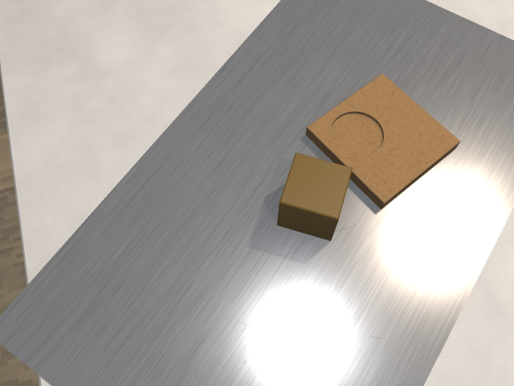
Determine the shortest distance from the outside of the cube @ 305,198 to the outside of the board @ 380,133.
Around 0.013 metres

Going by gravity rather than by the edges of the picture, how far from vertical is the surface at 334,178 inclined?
Around 90 deg

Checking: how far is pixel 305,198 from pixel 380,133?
Around 0.110 metres

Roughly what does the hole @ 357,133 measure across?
Around 0.045 metres

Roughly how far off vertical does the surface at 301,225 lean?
Around 0 deg

